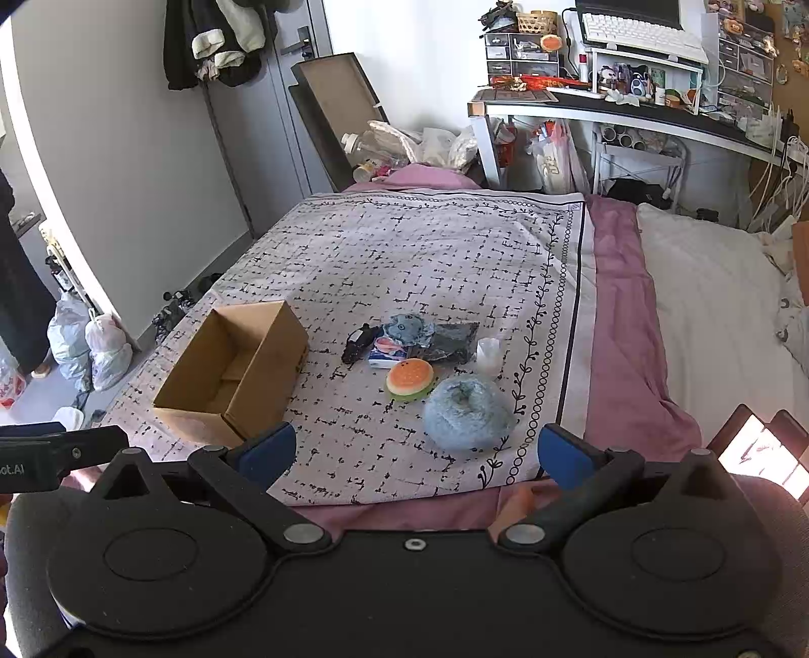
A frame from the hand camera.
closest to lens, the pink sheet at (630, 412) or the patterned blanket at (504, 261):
the pink sheet
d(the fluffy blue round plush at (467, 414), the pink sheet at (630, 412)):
19.4 cm
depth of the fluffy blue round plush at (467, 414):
37.0 cm
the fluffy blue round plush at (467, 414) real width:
9.0 cm
